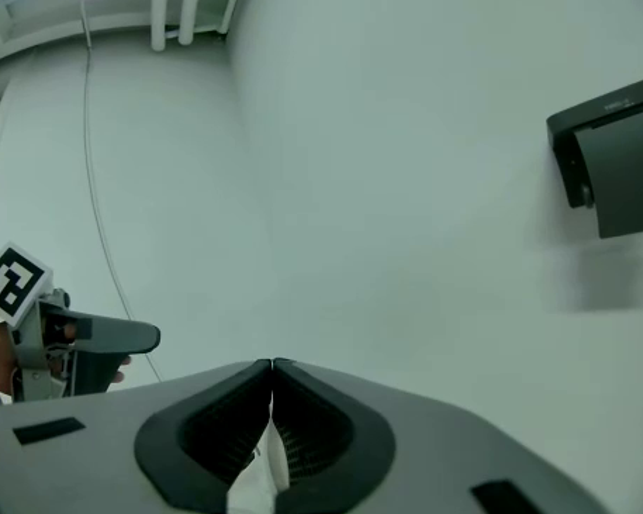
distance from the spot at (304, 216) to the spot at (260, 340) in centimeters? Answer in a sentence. A straight line from the spot at (304, 216) to the spot at (260, 340) would be 65.0 cm long.
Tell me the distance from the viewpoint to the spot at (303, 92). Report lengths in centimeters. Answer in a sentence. The camera sees the spot at (303, 92) at a depth of 62.1 cm.
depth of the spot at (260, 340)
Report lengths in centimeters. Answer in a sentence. Along the camera's viewing axis, the spot at (260, 340) is 98.8 cm out.
